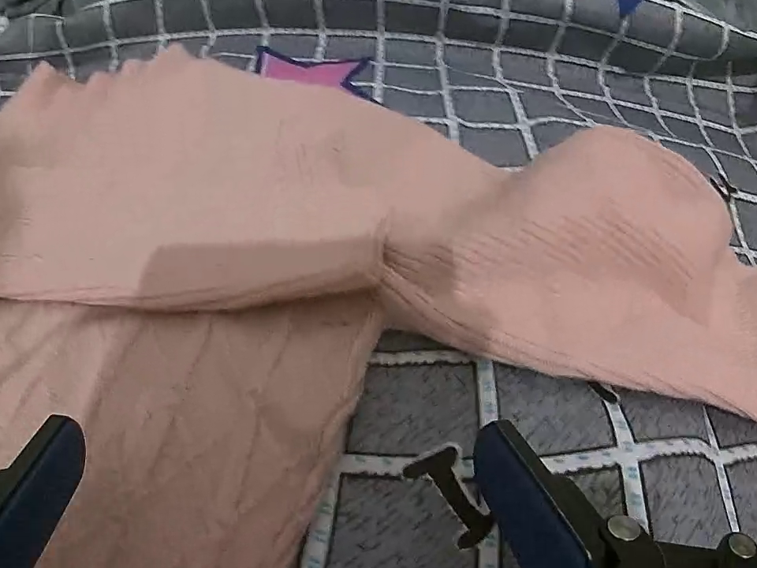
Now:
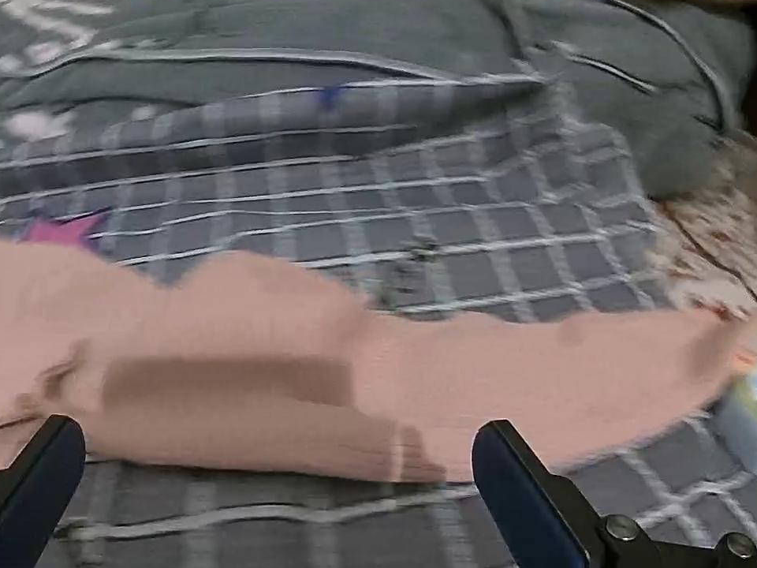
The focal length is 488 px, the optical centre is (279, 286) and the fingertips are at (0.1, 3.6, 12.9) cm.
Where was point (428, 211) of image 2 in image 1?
[715, 150]
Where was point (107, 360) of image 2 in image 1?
[434, 229]
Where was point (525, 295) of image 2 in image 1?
out of view
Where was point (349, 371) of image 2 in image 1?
[711, 295]
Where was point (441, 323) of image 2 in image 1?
[753, 268]
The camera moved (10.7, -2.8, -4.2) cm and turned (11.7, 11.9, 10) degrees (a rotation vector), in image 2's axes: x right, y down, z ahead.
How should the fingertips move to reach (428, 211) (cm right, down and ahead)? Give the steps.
In image 1: (715, 150)
Lens distortion: too large to triangulate
Depth by eye ≈ 31.1 cm
Right of the camera ≈ 9.9 cm
Down from the camera ≈ -5.0 cm
Offset = (right, down, depth) − fingertips = (9.9, -5.0, 31.1) − (0.1, 3.6, 12.9) = (9.8, -8.6, 18.2) cm
Between the fingers? no
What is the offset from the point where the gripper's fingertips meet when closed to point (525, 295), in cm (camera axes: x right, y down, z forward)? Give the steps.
In image 1: out of view, so can't triangulate
Depth by eye ≈ 25.4 cm
Right of the camera ≈ 14.1 cm
Down from the camera ≈ 0.5 cm
Offset = (right, down, depth) − fingertips = (14.1, 0.5, 25.4) − (0.1, 3.6, 12.9) = (14.0, -3.1, 12.5) cm
Between the fingers? no
